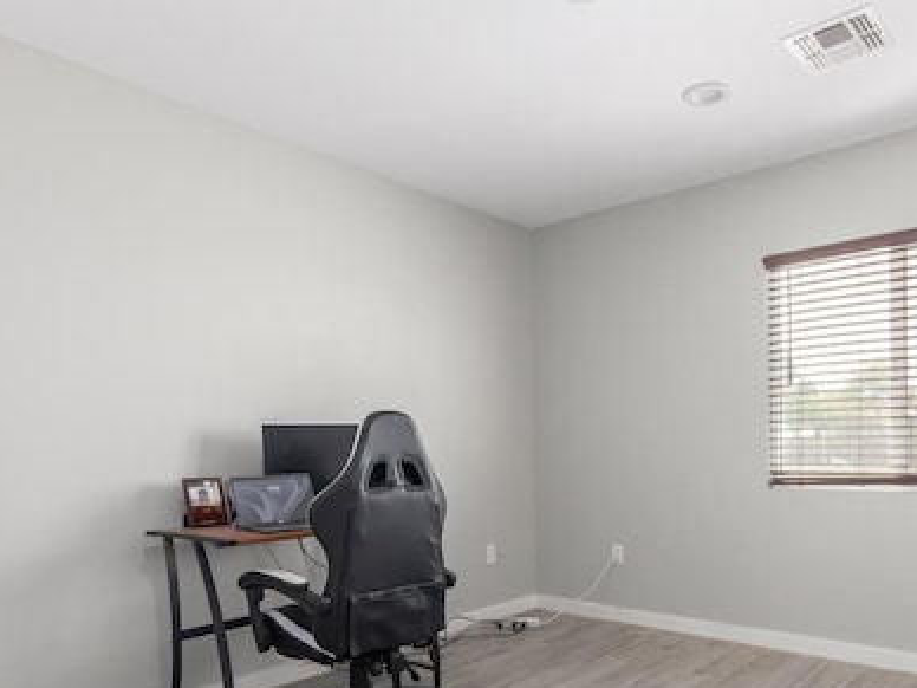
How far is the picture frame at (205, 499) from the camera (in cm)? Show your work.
Edges: (204, 477), (204, 527)
Physical size ≈ 20.5 cm
Apparent size = 527 - 477 = 50 px
Focal length ≈ 730 px
Depth = focal length × physical size / apparent size = 730 × 20.5 / 50 = 299.3 cm
